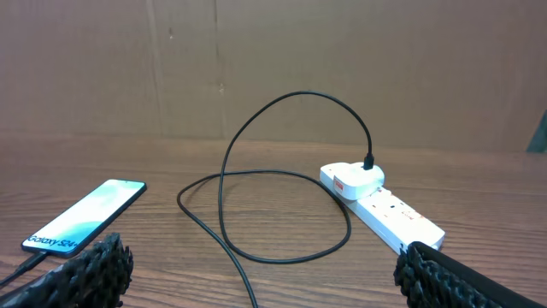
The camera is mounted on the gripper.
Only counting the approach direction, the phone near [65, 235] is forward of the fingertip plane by 20.1 cm.
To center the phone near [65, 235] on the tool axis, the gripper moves 26.3 cm to the left and 17.0 cm down.
